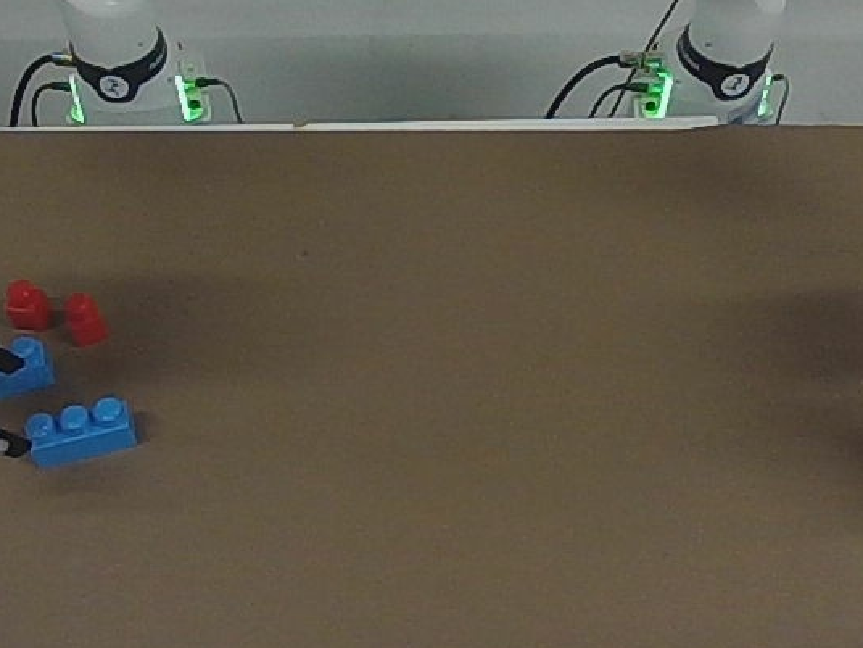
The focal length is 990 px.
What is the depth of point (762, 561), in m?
0.922
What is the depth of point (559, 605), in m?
0.897
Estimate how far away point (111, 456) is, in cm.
97.0
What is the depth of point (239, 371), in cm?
103.5
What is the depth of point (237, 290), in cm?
109.8
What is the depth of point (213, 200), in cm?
117.2
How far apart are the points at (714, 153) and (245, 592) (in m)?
0.762
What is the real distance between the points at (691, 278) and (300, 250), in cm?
44.5
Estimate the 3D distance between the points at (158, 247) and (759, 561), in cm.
72.2
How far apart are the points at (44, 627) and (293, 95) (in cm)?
135.0
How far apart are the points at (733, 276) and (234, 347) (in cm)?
56.1
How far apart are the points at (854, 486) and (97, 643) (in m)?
0.723
